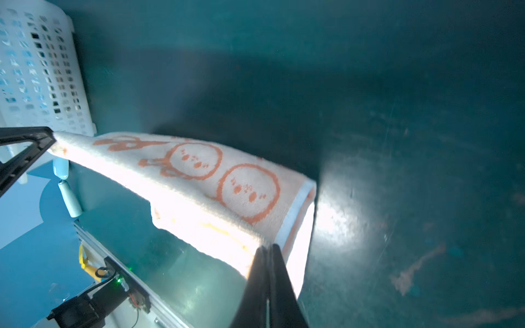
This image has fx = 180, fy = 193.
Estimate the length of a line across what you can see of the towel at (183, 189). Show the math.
Actual size ~ 26.3 cm
Edges: (55, 138), (309, 240)
Apparent size = sqrt((309 - 55)**2 + (240 - 138)**2) = 274 px
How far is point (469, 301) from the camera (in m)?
0.130
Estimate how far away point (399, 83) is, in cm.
11.4
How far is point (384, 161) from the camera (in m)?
0.130
